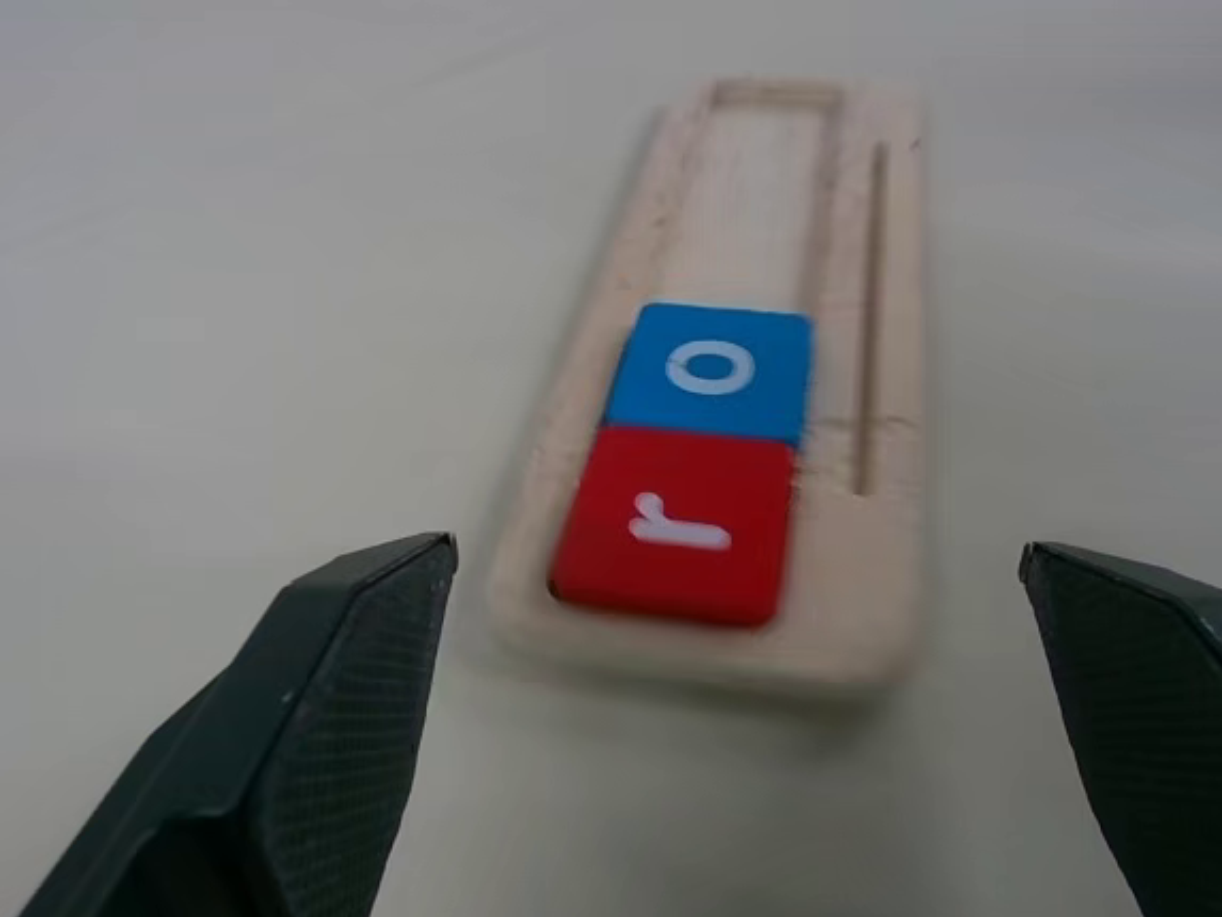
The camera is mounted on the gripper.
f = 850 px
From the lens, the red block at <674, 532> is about 12 cm away.
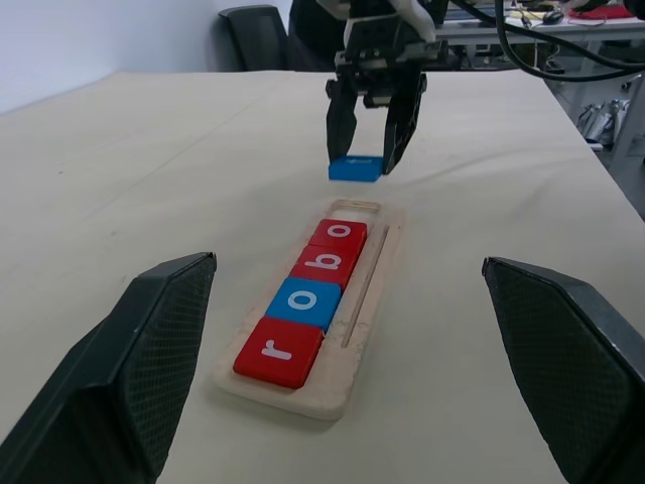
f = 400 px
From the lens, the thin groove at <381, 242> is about 25 cm away.
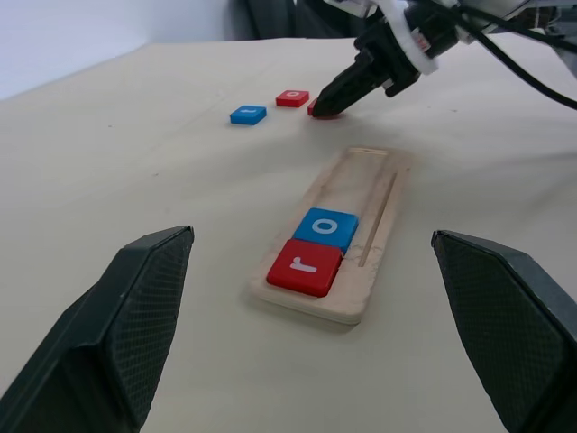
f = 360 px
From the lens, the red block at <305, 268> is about 18 cm away.
